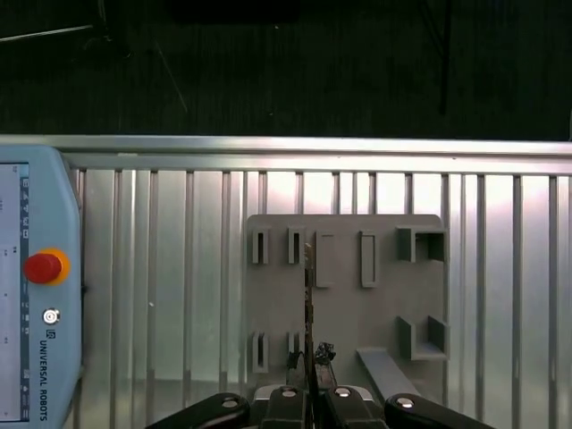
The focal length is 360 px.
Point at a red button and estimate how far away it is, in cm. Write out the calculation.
Pixel: (42, 267)
Endpoints: (42, 254), (42, 283)
Apparent size = 283 - 254 = 29 px
Physical size ≈ 2.8 cm
Distance = focal length × physical size / apparent size = 360 × 2.8 / 29 = 34.8 cm
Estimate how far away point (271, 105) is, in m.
1.190
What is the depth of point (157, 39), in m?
1.191
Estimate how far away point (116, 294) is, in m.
0.381
